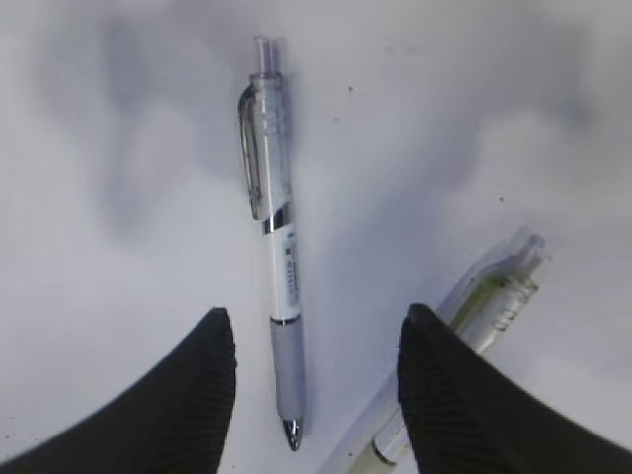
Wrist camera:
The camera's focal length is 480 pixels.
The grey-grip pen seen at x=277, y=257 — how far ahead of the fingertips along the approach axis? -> approx. 5.0 cm
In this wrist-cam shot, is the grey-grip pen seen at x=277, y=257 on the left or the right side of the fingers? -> left
